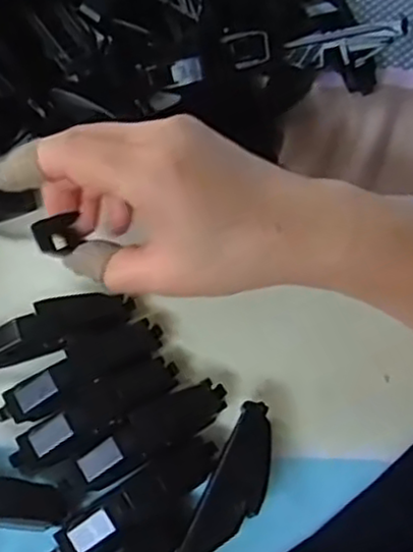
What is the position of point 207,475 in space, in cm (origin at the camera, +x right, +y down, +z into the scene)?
(0.0, 8.6, 31.8)

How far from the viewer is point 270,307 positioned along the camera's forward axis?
1.154ft

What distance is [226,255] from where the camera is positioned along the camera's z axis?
0.292 metres

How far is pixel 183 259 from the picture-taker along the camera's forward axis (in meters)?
0.293

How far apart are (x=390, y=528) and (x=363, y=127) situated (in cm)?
21.7

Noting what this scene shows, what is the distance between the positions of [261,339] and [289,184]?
0.081 m

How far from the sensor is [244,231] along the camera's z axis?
28.7 cm

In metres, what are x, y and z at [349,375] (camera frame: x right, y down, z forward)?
(0.066, 0.047, 0.352)

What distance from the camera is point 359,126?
0.411 m

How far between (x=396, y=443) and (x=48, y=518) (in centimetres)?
15.9

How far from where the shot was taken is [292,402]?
34.2 centimetres

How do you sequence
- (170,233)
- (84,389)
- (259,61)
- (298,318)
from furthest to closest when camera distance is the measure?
1. (259,61)
2. (298,318)
3. (84,389)
4. (170,233)

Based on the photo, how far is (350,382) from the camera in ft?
1.150

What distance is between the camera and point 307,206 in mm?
299

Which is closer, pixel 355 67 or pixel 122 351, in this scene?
pixel 122 351

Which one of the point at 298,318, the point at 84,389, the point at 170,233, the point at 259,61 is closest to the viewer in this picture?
the point at 170,233

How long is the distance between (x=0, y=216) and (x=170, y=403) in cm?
12.8

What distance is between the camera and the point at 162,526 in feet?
0.965

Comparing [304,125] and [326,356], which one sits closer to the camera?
[326,356]

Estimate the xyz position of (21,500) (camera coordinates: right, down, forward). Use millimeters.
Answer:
(-76, 93, 294)

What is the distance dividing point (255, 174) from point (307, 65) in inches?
5.56

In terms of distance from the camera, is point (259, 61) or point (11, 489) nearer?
point (11, 489)

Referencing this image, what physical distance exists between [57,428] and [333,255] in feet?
0.449
